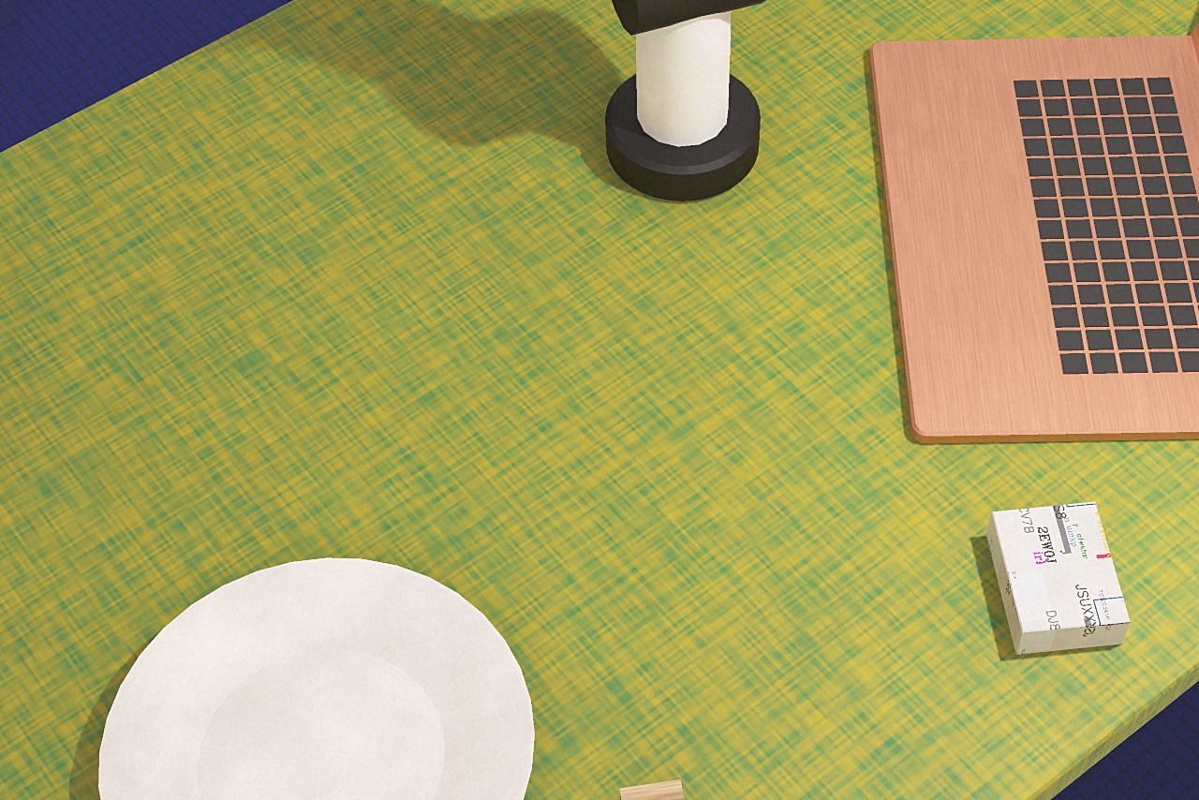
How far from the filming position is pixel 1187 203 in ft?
4.567

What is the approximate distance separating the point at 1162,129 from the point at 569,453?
1.605 ft

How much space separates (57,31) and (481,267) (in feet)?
4.988

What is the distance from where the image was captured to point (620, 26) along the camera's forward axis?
152.8 centimetres

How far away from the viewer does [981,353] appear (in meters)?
1.322

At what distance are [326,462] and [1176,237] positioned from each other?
1.922 feet

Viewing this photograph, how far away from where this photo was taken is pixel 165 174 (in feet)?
4.762

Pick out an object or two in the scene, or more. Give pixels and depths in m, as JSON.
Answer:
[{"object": "laptop", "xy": [1043, 234], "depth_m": 1.379}]

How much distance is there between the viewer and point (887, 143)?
1.434 meters

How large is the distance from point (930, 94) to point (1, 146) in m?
1.508

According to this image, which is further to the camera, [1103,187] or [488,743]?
[1103,187]

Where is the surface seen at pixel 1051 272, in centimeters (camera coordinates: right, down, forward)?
(30.0, -8.5, 136.0)

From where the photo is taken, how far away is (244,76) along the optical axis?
150.8 centimetres

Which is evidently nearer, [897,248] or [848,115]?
[897,248]

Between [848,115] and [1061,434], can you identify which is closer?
[1061,434]

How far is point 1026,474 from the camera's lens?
1280 millimetres

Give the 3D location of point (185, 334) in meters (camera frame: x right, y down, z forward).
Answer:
(-0.276, -0.043, 1.365)

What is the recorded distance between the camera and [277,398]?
1331 millimetres
